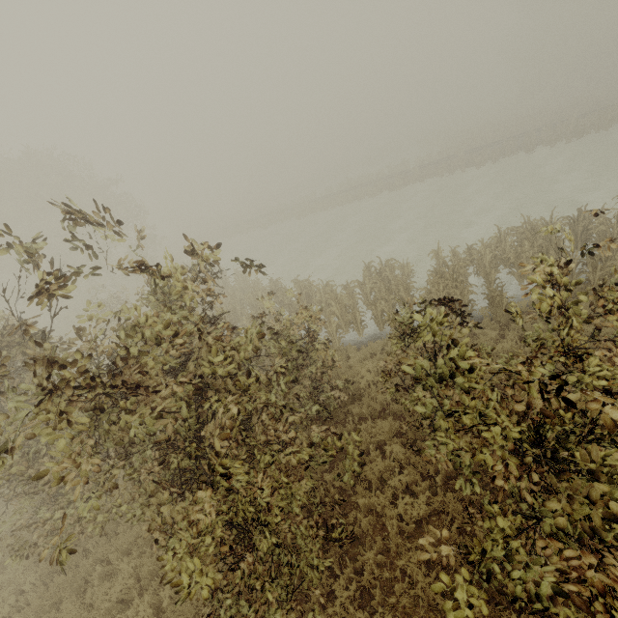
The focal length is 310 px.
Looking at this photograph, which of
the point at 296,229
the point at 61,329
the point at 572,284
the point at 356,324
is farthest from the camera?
the point at 296,229

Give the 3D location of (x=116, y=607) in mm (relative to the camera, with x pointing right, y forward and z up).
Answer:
(-4242, 6805, -6581)

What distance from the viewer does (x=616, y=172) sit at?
19.1 meters

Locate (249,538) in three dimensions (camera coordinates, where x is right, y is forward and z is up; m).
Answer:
(-0.89, 4.63, -3.44)

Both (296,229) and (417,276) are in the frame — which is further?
(296,229)

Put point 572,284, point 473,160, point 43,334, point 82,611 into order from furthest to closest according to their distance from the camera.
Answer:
point 473,160, point 82,611, point 43,334, point 572,284

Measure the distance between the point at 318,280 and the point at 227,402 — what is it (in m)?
17.4

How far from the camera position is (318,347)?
347 inches

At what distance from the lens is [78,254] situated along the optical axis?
89.6 ft

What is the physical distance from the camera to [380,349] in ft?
37.1

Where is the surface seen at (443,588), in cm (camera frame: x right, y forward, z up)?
(109, 249, -225)

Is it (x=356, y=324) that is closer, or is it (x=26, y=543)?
(x=26, y=543)

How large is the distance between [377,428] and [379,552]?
2678 millimetres

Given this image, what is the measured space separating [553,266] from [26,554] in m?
11.3

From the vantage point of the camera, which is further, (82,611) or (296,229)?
(296,229)

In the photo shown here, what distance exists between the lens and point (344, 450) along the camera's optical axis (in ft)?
27.3

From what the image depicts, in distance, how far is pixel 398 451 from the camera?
7262 mm

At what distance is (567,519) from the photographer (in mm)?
2396

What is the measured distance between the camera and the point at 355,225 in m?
29.8
